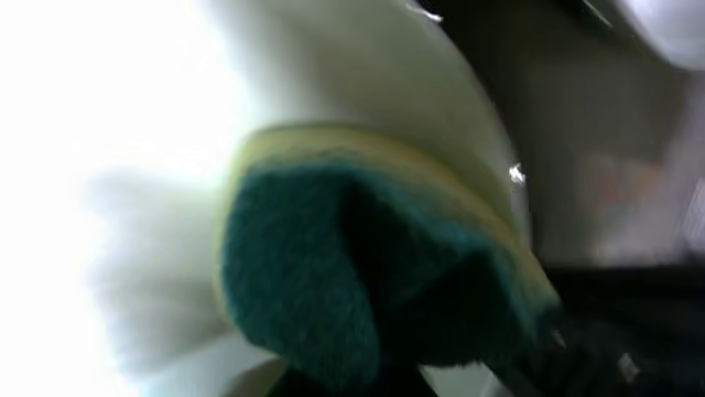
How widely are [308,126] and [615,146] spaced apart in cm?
11.3

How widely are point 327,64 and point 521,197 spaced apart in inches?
2.92

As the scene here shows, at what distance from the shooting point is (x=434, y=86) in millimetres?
88

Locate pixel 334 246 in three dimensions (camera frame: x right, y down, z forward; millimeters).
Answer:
(-4, 10, 80)

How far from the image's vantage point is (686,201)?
17.2 cm

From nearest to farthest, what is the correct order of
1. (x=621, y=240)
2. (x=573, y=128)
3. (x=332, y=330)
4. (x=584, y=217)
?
(x=332, y=330) → (x=573, y=128) → (x=584, y=217) → (x=621, y=240)

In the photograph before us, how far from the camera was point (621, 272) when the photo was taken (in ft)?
0.289

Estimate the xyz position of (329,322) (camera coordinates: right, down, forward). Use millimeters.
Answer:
(-5, 27, 78)

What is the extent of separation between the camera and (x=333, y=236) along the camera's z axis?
80mm

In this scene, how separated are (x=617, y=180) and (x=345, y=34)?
0.400ft

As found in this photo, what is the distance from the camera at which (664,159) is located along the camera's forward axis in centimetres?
14.7

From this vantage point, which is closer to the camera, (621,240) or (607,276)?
(607,276)

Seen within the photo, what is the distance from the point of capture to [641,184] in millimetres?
146

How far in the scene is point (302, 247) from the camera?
0.078 meters

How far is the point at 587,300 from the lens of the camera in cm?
8.3

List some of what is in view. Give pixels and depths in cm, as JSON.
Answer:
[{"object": "plate", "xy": [331, 66], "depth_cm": 8.2}, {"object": "sponge", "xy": [331, 265], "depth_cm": 7.9}]

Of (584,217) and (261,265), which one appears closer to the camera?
(261,265)

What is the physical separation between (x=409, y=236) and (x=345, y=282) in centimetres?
1.8
